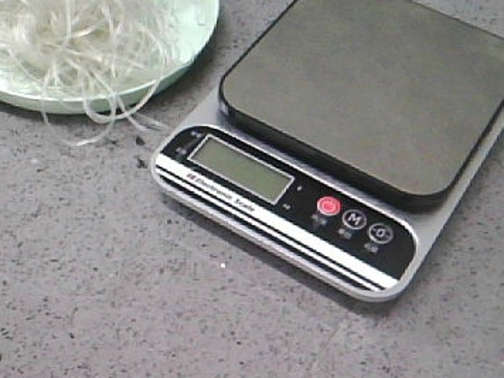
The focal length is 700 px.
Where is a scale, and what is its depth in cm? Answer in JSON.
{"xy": [336, 147], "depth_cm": 36.2}
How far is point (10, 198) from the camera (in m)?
0.382
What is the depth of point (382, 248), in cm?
34.5
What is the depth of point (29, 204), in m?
0.380
